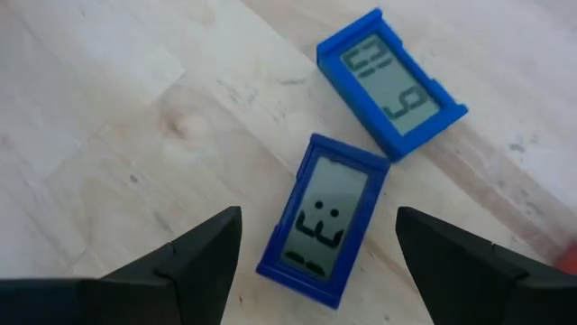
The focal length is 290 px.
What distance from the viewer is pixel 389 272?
126mm

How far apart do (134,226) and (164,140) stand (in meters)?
0.044

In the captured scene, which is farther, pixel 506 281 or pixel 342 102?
pixel 342 102

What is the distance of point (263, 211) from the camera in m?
0.136

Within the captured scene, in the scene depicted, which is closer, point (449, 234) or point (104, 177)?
point (449, 234)

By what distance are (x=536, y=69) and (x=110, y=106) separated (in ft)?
0.697

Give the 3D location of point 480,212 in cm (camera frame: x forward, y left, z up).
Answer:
(12.7, -8.3, -2.1)

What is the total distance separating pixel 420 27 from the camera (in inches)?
5.68

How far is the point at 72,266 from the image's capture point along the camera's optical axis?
141mm

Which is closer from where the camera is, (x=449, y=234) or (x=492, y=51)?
(x=449, y=234)

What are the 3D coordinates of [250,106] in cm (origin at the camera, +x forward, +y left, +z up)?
(14.6, 2.0, 3.0)

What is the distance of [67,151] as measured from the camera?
0.152 m

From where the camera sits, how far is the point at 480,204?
5.00 inches

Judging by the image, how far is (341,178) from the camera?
0.119m

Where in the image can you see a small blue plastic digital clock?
[323,218]

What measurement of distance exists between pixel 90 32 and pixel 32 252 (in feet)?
0.400

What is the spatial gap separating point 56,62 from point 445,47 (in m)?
0.209

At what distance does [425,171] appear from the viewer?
13.2 cm
